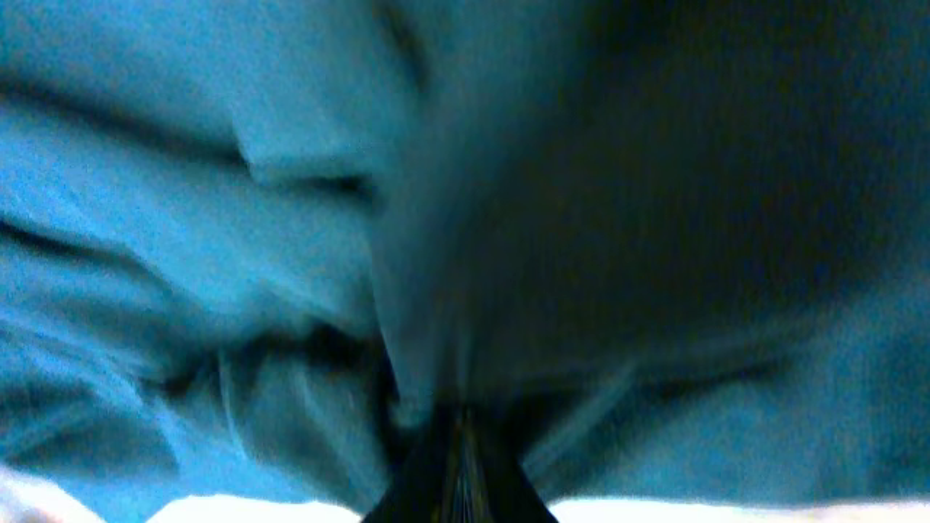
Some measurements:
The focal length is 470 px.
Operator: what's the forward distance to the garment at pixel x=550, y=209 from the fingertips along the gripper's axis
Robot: About 31mm along the axis.
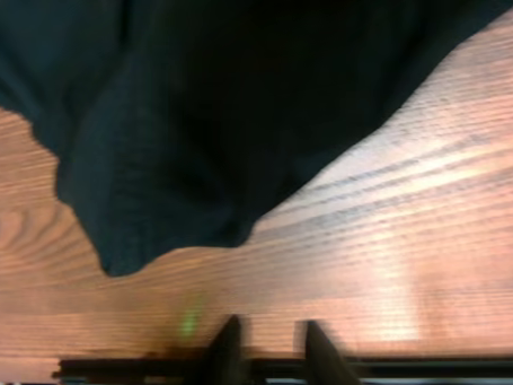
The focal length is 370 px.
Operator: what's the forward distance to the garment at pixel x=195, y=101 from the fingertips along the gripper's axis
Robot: About 111mm along the axis.
